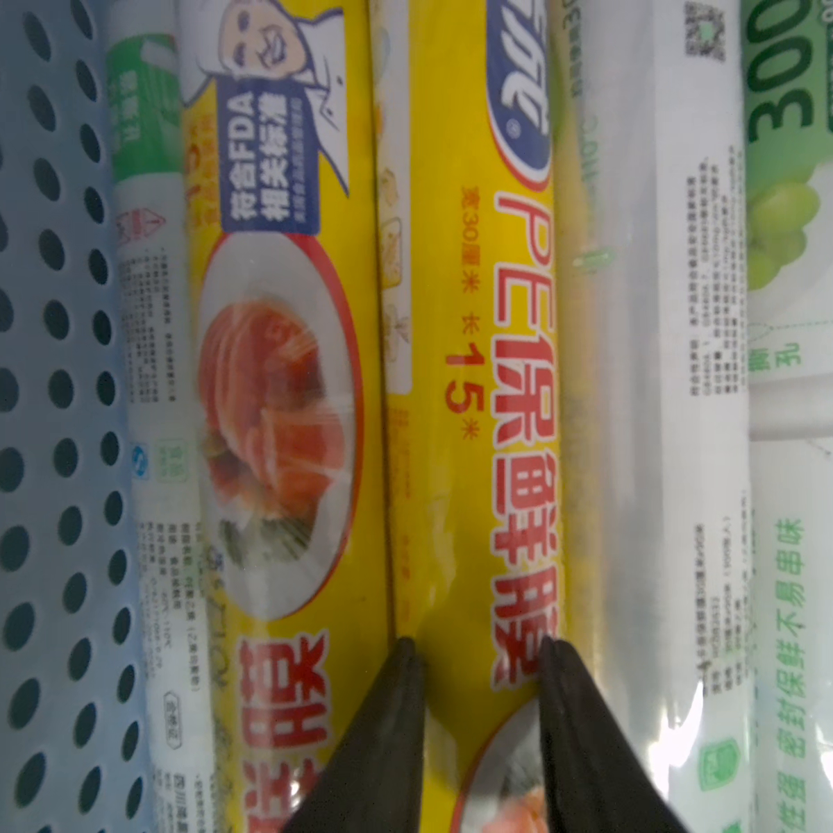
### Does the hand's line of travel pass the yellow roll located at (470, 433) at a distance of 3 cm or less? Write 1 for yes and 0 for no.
0

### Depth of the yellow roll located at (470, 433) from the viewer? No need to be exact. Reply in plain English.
From where the picture was taken, the yellow roll located at (470, 433) is about 8 cm away.

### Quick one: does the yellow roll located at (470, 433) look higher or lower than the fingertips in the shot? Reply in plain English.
The yellow roll located at (470, 433) is higher in the shot.

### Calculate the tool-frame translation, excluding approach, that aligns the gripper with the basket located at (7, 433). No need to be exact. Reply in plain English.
To line the gripper up with the basket located at (7, 433) in its own frame, it should move 10 cm to the left and 4 cm up.

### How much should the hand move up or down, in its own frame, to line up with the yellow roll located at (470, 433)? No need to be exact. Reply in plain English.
For the arm to point straight at the yellow roll located at (470, 433), its up/down shift in the tool frame is 5 cm up.

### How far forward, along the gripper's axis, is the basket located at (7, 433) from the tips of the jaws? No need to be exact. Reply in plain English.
The fingertips would draw even with the basket located at (7, 433) after a forward move of 2 cm.

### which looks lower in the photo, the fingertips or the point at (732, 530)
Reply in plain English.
The fingertips are lower in the photo.

